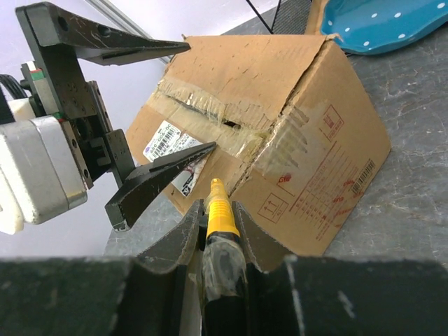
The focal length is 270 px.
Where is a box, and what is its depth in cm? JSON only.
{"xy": [282, 101], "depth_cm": 21.4}
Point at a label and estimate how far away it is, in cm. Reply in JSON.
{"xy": [166, 141], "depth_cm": 31.4}
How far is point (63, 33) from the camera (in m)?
0.152
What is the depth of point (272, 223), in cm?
25.1
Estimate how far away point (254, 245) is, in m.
0.087
